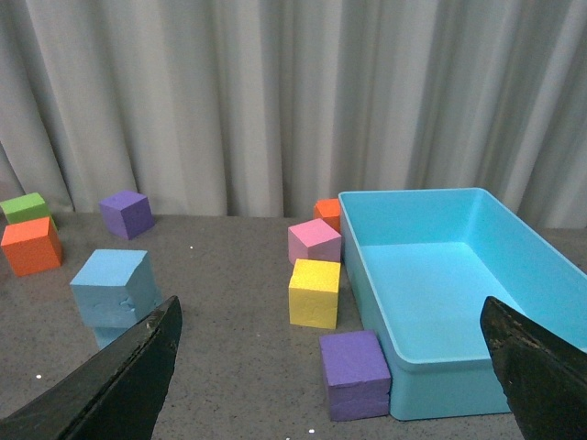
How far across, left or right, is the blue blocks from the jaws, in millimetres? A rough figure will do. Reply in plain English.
In the left-right direction, the blue blocks are displaced from the claw by 191mm left.
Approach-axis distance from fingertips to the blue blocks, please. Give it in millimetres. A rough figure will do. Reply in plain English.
The forward offset of the blue blocks from the gripper's fingertips along the gripper's pointing direction is 209mm.
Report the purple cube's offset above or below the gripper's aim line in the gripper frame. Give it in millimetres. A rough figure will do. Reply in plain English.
Looking through the wrist camera, the vertical separation between the gripper's forward line and the purple cube is 220mm down.
